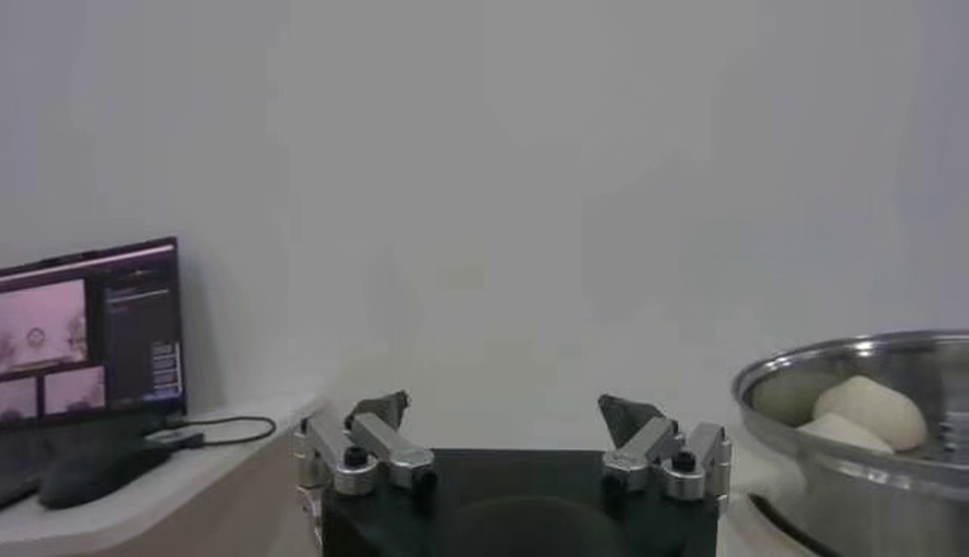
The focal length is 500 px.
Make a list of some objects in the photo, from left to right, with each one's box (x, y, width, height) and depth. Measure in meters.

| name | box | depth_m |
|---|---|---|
| black computer mouse | [39, 440, 135, 69] | 0.429 |
| metal steamer pot | [733, 330, 236, 227] | 0.275 |
| white steamed bun | [799, 413, 93, 40] | 0.371 |
| white steamed bun | [813, 375, 115, 76] | 0.398 |

